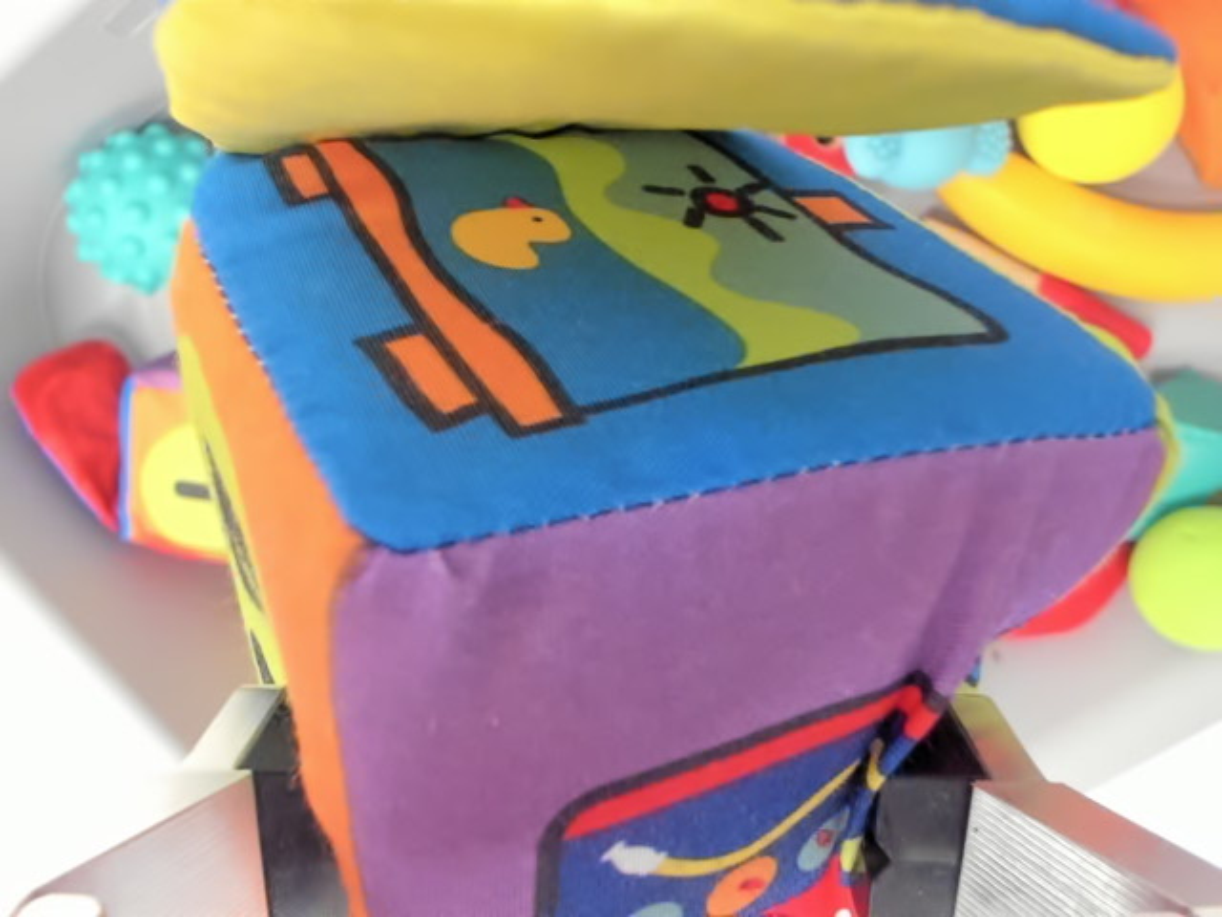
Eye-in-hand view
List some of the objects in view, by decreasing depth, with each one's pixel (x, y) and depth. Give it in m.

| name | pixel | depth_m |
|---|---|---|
| red fabric toy | [67, 400] | 0.417 |
| lime green ball | [1177, 566] | 0.413 |
| yellow plastic banana | [1091, 239] | 0.407 |
| white plastic bin | [115, 658] | 0.402 |
| teal spiky ball | [128, 201] | 0.387 |
| yellow ball | [1104, 142] | 0.384 |
| light blue toy | [915, 159] | 0.378 |

